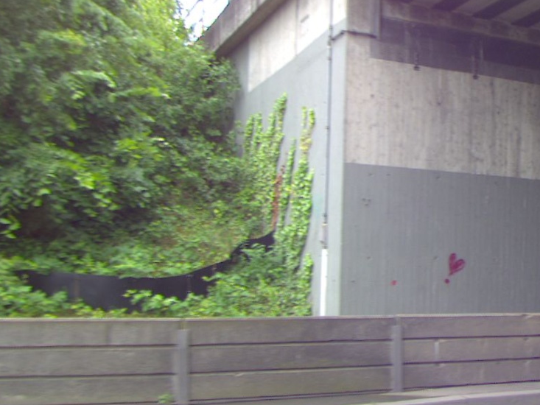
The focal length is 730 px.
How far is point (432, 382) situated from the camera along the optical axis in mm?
7321

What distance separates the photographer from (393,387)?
719 centimetres

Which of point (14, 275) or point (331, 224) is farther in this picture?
point (14, 275)

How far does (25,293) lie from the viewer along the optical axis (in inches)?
403

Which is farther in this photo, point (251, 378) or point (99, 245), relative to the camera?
point (99, 245)

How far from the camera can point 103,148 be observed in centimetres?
1344

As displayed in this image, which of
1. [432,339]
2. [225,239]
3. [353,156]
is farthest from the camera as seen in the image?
[225,239]

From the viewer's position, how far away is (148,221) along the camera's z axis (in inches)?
496

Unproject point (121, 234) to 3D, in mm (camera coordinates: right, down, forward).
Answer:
(-2319, 530, 12511)

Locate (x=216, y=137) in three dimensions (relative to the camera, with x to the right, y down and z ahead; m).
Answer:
(-1.00, -1.24, 15.29)

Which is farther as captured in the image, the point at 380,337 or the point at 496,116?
the point at 496,116

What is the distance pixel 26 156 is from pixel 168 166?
355 centimetres

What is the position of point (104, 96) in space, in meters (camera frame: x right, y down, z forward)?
(-2.64, -1.66, 13.06)

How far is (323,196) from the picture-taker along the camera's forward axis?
10263mm

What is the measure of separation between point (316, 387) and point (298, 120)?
5202 millimetres

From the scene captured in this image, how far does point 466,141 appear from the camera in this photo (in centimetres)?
1033

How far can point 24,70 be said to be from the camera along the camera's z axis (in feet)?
40.5

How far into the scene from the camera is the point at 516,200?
10.5 m

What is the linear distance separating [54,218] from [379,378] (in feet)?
21.5

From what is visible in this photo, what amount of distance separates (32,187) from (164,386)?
5686mm

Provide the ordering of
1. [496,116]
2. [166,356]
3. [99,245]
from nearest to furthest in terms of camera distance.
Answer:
[166,356] → [496,116] → [99,245]

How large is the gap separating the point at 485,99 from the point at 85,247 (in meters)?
6.29

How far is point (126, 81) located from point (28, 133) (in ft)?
6.07
